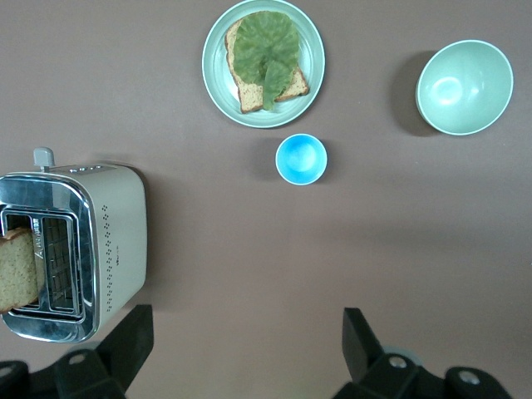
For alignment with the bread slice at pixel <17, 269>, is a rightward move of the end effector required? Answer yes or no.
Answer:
No
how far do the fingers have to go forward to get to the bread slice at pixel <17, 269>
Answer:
10.7 inches
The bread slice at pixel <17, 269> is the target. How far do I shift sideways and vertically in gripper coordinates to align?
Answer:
13.2 inches left, 2.1 inches down
